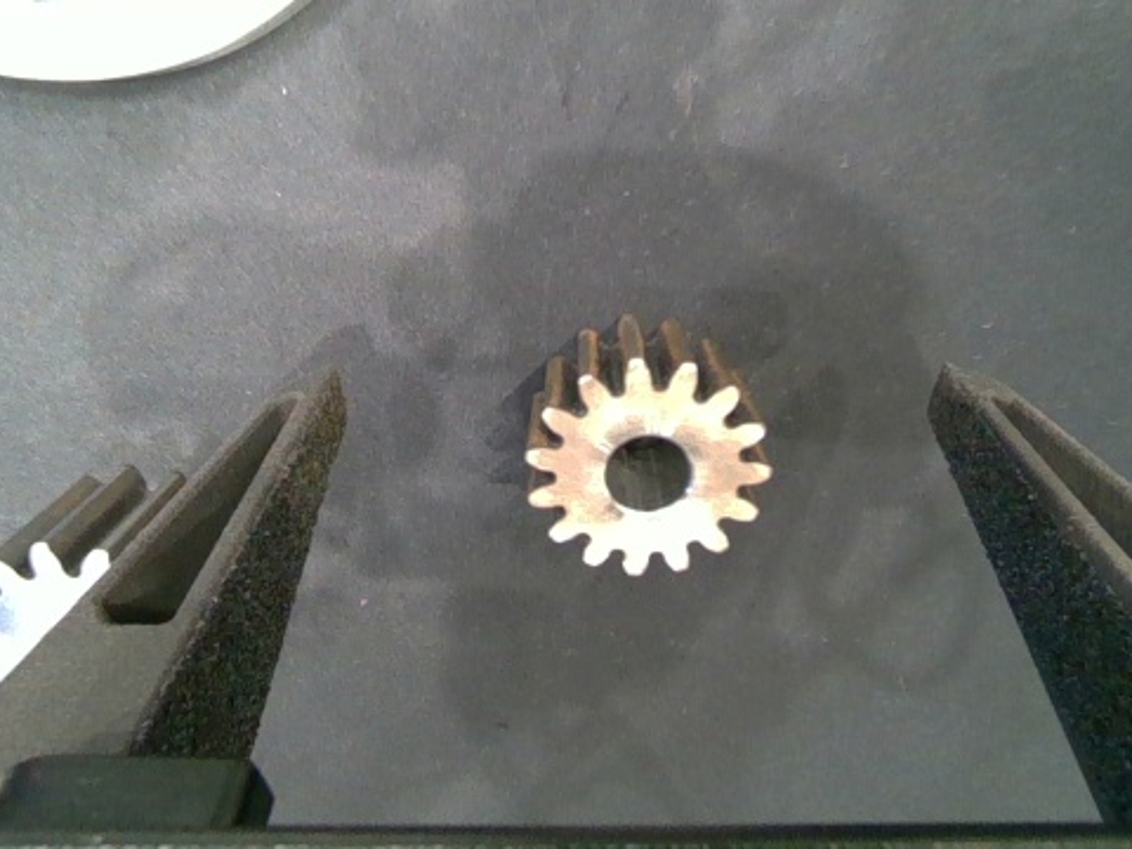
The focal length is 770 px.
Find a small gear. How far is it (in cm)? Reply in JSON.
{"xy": [668, 411], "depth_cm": 12.7}
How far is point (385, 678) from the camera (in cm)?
18.5
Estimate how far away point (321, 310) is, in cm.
14.6
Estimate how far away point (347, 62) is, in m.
0.128
